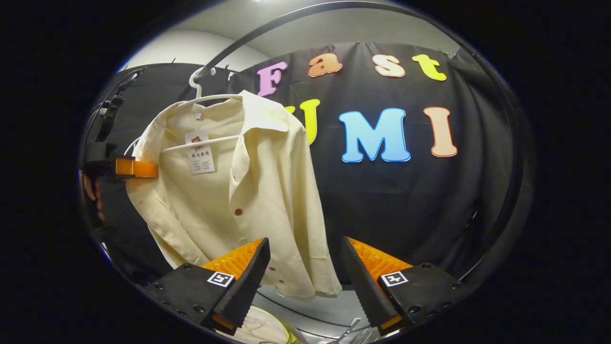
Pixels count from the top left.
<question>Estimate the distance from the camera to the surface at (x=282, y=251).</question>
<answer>23.5cm.</answer>
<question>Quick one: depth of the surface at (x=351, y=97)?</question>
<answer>68.2cm.</answer>
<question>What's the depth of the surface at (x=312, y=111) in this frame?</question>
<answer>76.9cm.</answer>
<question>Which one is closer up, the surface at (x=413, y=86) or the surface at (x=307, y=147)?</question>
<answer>The surface at (x=307, y=147).</answer>
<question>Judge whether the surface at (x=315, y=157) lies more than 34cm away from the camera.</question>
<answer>Yep.</answer>
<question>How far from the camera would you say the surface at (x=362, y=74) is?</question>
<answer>63.6cm.</answer>
